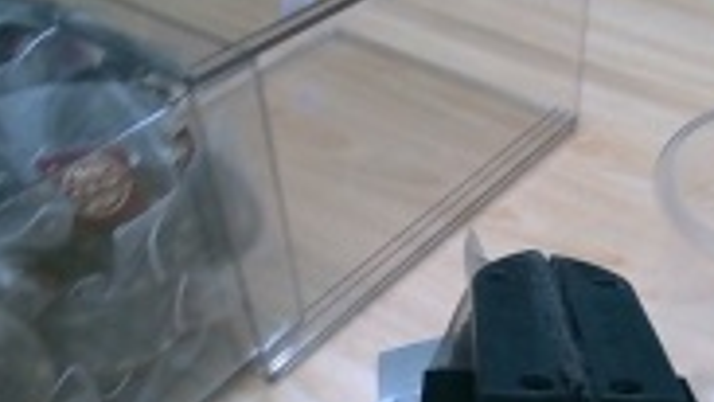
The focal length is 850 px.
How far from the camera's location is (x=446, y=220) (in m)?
0.319

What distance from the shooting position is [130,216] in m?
0.222

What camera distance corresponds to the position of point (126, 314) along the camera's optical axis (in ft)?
0.757

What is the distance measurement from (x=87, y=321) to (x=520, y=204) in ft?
0.577

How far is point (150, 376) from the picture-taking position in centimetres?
24.4

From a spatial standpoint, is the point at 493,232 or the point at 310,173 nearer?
the point at 310,173

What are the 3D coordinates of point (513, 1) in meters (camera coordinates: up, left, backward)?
(0.069, -0.055, -0.299)

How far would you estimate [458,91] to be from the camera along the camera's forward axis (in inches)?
11.57

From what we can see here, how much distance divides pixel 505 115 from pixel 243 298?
128 millimetres

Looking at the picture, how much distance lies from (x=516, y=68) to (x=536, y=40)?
0.043ft

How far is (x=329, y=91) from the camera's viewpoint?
0.806 ft

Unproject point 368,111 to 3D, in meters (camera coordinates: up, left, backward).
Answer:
(0.026, -0.004, -0.262)

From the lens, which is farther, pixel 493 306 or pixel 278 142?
pixel 278 142

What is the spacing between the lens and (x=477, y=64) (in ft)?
0.973

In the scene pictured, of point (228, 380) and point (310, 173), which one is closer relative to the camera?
point (310, 173)

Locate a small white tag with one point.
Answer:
[403, 376]

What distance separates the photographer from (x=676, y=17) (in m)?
0.449

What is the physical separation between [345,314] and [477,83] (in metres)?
0.093
